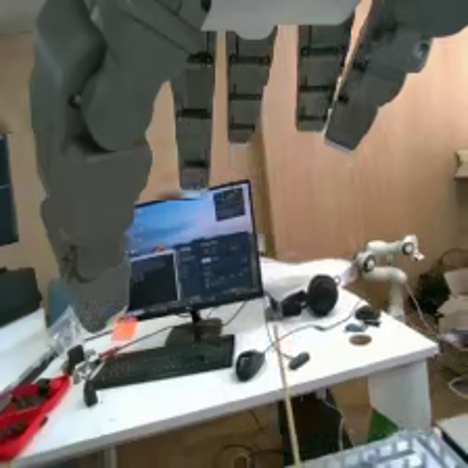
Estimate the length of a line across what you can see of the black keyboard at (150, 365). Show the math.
Real size: about 43.1 cm
Opposite edges: (96, 375), (233, 350)
Apparent size = sqrt((233 - 96)^2 + (375 - 350)^2) = 139 px
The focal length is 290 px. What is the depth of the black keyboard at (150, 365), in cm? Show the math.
Depth = focal length * real size / apparent size = 290 * 43.1 / 139 = 89.9 cm
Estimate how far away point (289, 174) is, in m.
2.526
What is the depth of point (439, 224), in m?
2.773
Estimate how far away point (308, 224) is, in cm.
256.1
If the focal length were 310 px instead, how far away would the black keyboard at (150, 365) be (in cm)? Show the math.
Depth = focal length * real size / apparent size = 310 * 43.1 / 139 = 96.1 cm
